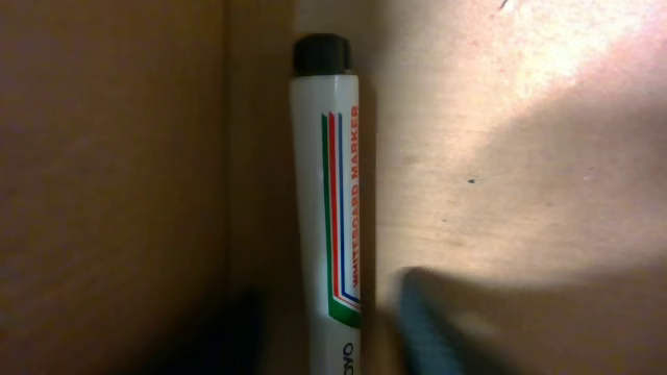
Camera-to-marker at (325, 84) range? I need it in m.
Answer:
0.072 m
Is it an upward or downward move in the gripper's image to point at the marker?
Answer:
Up
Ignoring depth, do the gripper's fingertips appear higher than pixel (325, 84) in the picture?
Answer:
No
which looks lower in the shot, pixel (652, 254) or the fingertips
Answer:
The fingertips
